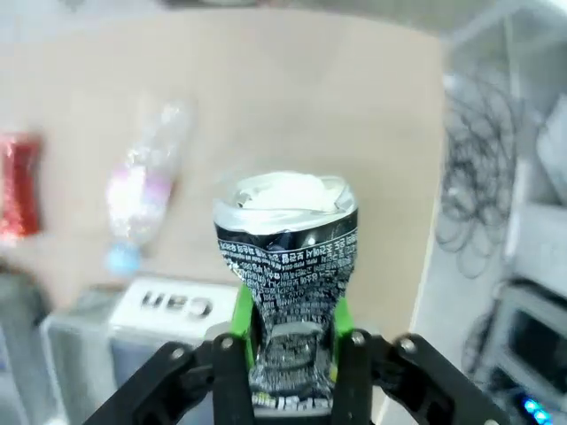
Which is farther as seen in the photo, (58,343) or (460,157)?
(460,157)

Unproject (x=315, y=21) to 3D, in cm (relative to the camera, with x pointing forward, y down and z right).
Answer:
(27.8, -19.6, 3.2)

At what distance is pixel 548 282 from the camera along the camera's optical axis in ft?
3.207

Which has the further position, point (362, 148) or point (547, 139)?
point (547, 139)

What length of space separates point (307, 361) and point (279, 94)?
0.801 ft

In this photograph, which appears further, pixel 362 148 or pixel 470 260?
pixel 470 260

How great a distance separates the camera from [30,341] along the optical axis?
10.79 inches

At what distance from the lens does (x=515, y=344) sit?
116.8 cm

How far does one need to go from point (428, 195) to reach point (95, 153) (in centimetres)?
35.2

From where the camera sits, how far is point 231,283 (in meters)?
0.321

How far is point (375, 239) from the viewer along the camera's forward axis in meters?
0.312

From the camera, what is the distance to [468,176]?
3.673ft

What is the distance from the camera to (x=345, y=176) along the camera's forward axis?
11.91 inches

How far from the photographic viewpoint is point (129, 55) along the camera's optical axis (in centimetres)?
28.3

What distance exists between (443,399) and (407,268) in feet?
0.836

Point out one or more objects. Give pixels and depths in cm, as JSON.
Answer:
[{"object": "red crushed can", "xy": [18, 197], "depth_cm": 26.8}]

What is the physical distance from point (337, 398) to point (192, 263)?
0.862 ft

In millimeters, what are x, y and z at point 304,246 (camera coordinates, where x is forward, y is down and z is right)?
(106, 9, 7)
